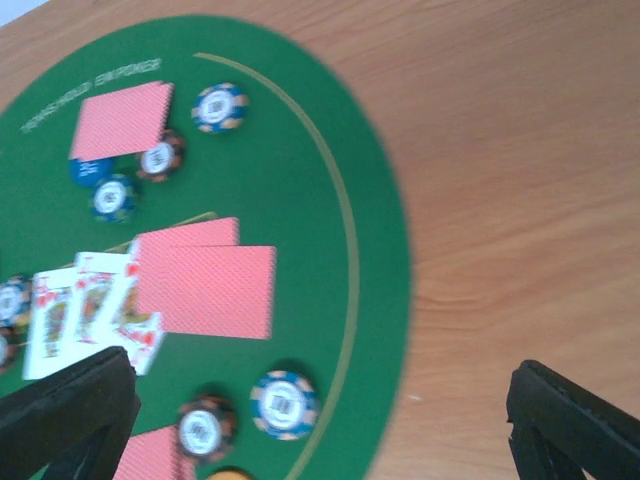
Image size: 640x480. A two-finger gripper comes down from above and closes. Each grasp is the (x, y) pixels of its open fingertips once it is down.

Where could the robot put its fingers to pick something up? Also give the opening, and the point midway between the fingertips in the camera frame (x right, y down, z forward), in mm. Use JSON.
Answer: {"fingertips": [[268, 355], [306, 455]], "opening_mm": 63, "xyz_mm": [-21, 102, 243]}

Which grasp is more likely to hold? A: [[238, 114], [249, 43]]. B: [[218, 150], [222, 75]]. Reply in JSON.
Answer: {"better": "B", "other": "finger_hits_object"}

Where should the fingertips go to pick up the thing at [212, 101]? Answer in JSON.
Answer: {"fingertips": [[195, 141], [249, 81]]}

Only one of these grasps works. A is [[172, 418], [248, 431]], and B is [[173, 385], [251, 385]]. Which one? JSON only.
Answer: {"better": "A", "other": "slips"}

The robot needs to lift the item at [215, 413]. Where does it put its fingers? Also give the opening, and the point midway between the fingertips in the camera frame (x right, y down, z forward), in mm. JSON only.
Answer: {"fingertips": [[171, 423], [249, 430]], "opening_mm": 60, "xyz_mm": [-73, 123, 255]}

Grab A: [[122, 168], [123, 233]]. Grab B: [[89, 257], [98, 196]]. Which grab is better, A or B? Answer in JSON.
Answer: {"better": "A", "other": "finger_hits_object"}

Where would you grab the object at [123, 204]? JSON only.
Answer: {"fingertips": [[105, 235], [134, 166]]}

